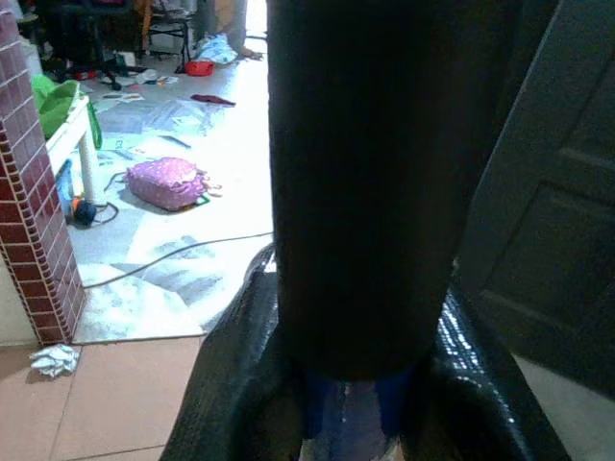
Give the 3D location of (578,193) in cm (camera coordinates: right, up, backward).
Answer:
(61.0, 7.4, -88.2)

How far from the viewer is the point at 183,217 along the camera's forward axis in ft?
4.884

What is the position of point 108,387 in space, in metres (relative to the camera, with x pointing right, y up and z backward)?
(-0.464, -0.376, -0.910)

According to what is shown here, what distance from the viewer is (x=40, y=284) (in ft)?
2.818

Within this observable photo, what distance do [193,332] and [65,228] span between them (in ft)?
1.374

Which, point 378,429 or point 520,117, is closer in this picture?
point 378,429

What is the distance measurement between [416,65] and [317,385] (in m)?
0.050

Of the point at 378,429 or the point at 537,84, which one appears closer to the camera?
the point at 378,429

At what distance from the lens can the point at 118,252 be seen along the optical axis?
1285 millimetres

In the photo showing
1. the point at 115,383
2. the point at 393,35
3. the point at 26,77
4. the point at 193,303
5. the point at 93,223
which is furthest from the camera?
the point at 93,223

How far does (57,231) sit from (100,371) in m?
0.347

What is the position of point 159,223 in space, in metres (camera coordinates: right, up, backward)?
(-0.546, 0.010, -1.441)

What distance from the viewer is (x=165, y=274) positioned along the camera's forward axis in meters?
1.234

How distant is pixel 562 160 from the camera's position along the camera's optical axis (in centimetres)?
87.1

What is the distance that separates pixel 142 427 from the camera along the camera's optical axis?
0.851 meters

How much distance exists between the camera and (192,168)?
1.571 meters

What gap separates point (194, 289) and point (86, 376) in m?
0.365

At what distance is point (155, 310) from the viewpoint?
1.110 m

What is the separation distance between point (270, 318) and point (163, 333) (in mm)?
1092

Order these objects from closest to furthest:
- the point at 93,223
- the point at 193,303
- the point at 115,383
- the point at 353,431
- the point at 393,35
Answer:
the point at 393,35
the point at 353,431
the point at 115,383
the point at 193,303
the point at 93,223

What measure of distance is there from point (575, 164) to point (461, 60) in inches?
39.46

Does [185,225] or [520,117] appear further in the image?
[185,225]

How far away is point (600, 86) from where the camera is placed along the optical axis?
0.790m
